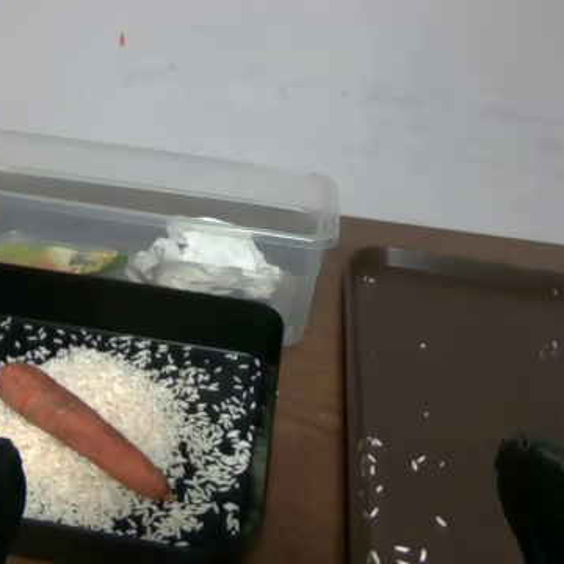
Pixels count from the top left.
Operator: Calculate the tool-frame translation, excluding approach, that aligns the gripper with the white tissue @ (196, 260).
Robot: Left 0.042 m, down 0.069 m
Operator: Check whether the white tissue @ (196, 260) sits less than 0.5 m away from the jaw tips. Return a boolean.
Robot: True
